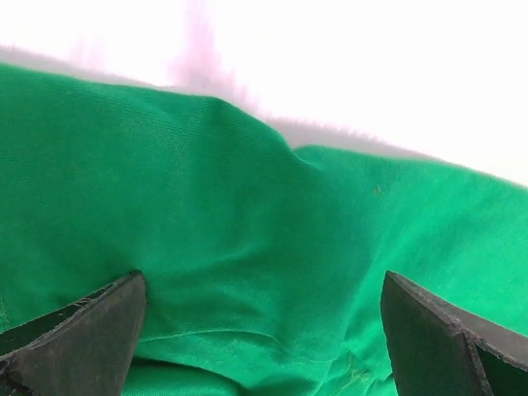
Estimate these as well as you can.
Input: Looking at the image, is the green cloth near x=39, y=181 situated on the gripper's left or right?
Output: left
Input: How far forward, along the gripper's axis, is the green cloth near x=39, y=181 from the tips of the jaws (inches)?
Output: approximately 0.2 inches
